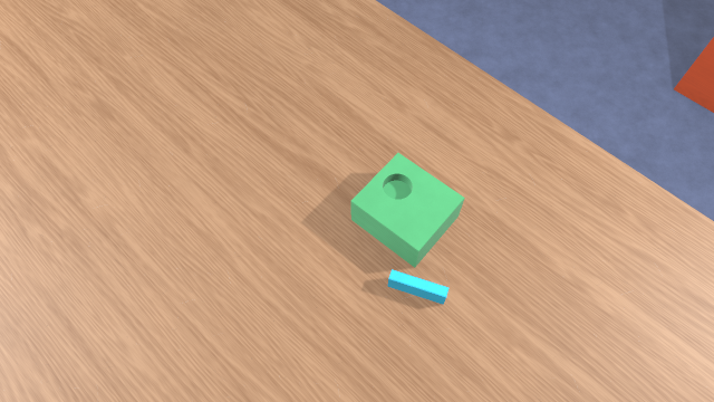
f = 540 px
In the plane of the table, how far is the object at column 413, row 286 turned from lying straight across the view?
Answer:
19 degrees
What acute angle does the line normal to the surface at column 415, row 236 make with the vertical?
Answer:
0 degrees
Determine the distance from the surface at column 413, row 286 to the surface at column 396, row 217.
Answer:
7 centimetres
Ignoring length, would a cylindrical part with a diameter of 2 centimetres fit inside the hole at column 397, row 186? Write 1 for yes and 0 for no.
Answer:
1
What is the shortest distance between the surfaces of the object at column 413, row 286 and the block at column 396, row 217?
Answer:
2 centimetres
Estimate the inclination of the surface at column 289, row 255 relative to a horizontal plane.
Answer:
0 degrees
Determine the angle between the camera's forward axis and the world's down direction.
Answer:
29 degrees
